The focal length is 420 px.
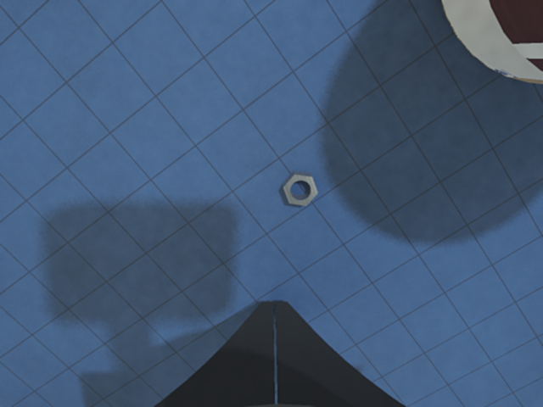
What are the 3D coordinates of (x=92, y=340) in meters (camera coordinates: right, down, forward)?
(-0.067, 0.051, 0.157)

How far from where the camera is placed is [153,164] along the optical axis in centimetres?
13.4

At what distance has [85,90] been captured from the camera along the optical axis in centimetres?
12.7

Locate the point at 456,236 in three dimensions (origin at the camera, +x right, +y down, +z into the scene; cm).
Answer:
(6.3, 1.1, 14.4)

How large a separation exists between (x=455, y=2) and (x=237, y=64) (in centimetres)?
6.0

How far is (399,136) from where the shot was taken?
0.132 metres

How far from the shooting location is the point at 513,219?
142 millimetres

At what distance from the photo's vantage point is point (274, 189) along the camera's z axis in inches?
5.41

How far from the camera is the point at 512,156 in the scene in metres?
0.134

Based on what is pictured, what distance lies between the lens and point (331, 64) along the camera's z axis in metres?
0.125

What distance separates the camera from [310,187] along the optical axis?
0.444 ft

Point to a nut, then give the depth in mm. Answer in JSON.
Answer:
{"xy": [305, 197], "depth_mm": 135}

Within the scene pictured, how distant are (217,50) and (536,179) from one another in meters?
0.109
